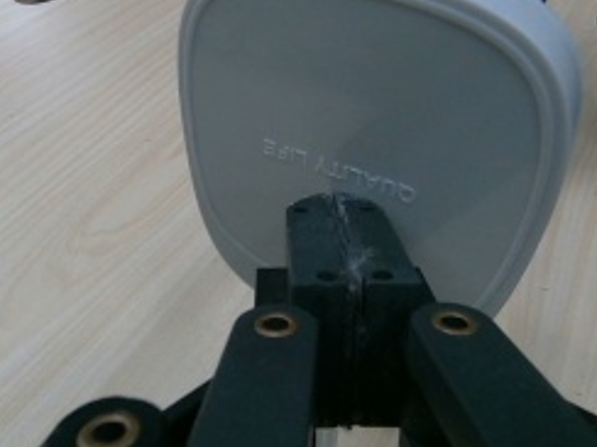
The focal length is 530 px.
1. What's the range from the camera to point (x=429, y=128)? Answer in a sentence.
Its depth is about 9.4 cm.
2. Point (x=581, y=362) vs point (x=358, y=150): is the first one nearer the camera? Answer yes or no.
no
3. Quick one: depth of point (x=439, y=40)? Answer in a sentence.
The depth is 8.5 cm.
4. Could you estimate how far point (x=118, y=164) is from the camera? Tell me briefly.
About 31.7 cm.
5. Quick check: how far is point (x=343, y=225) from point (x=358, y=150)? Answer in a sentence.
The distance is about 1.7 cm.
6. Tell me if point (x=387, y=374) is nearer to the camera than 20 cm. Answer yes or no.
yes
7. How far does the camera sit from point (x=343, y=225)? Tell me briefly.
Estimated at 10.3 cm.
